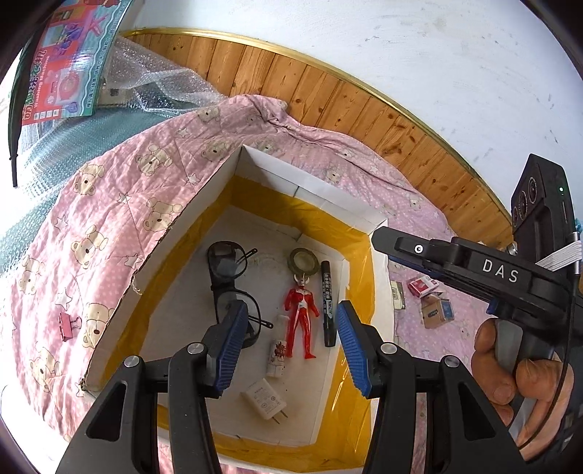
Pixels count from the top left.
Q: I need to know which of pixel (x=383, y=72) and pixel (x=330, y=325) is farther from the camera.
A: pixel (x=383, y=72)
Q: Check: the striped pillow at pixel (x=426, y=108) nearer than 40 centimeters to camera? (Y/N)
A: can't see any striped pillow
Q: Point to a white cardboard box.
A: (x=309, y=190)
